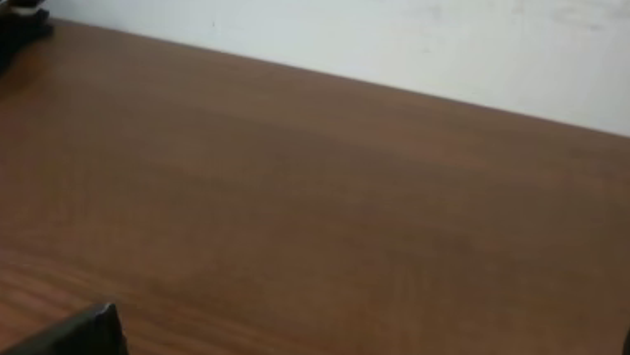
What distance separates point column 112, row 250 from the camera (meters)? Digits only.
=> 0.374
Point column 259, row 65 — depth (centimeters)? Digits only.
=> 66.5
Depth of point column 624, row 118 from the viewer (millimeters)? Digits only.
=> 568
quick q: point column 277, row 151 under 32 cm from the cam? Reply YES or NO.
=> NO.
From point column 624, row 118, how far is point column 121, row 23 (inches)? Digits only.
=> 25.0
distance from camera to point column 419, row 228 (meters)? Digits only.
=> 0.413
